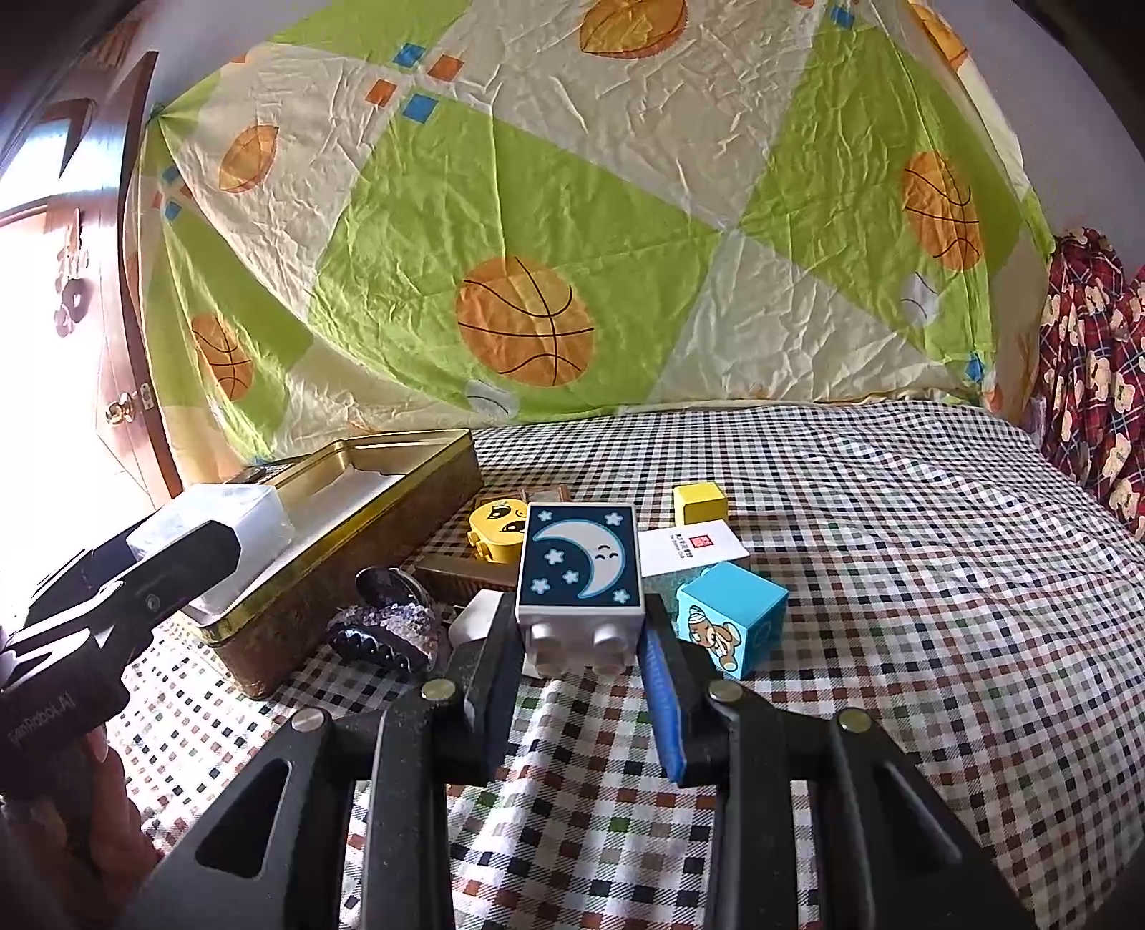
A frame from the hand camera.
**the moon-print toy block seen at (578, 586) how wide
Report lengths in cm.**
3.0

**From the camera's point of view, is the yellow face block seen at (499, 521) or the moon-print toy block seen at (578, 586) farther away?**
yellow face block

**Give me the longest visible dimension of the moon-print toy block seen at (578, 586). Report lengths in cm.**
4.6

